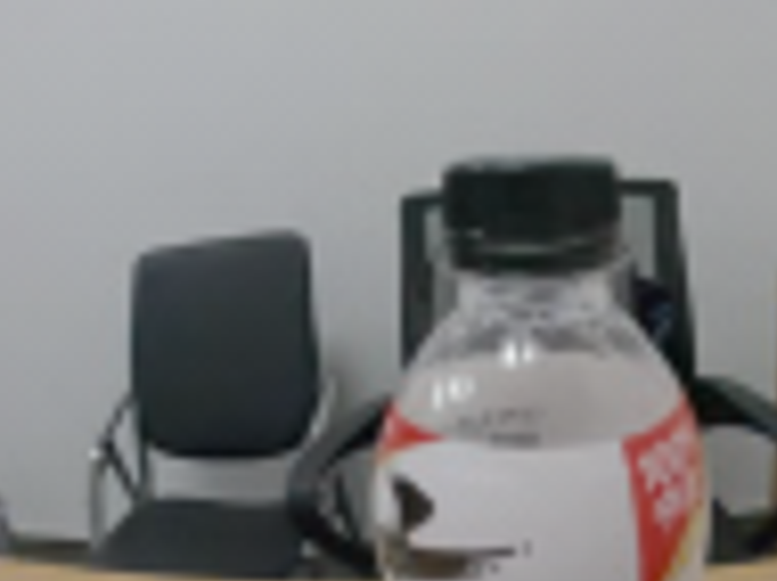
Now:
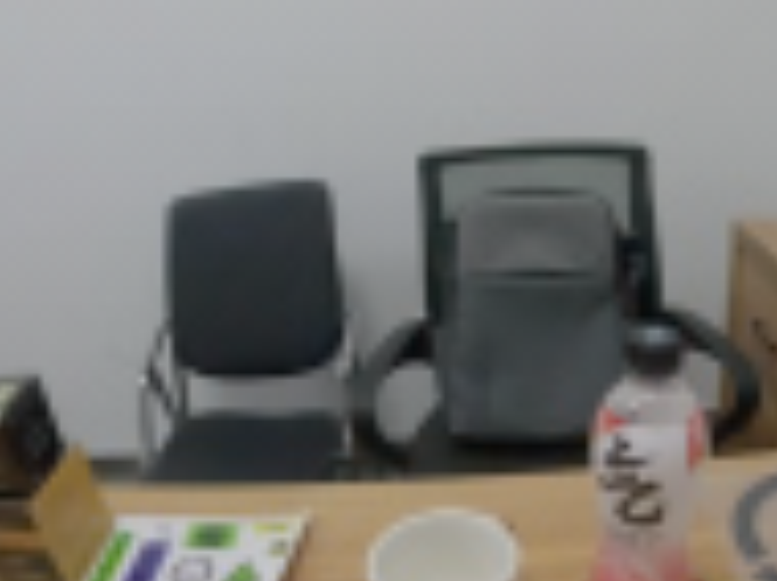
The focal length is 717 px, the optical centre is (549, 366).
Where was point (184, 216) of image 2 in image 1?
[149, 273]
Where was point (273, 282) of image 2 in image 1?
[240, 348]
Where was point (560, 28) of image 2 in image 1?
[576, 61]
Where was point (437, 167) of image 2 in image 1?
[420, 210]
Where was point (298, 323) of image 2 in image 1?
[266, 396]
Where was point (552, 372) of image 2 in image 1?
hidden
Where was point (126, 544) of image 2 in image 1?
out of view
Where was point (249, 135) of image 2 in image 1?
[231, 187]
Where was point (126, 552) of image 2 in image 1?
out of view
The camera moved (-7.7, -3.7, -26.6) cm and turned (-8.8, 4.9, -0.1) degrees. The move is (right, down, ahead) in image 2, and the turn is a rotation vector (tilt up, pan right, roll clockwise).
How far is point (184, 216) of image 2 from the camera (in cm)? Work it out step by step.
Same point in image 1: (149, 273)
Lens distortion: too large to triangulate
Depth by eye ~ 131.4 cm
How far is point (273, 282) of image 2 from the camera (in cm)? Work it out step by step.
Same point in image 1: (240, 348)
Lens distortion: too large to triangulate
Depth by eye ~ 135.2 cm
